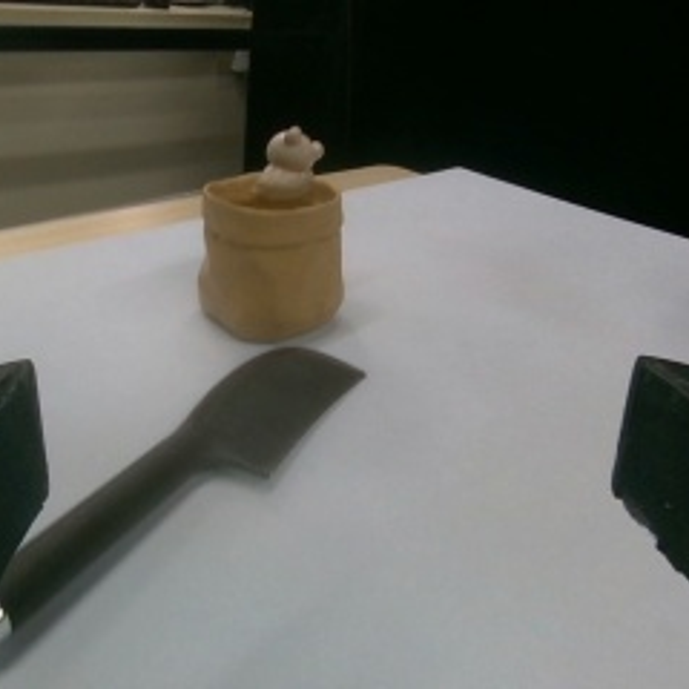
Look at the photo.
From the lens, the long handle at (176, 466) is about 0.246m away.
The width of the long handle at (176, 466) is 0.018m.
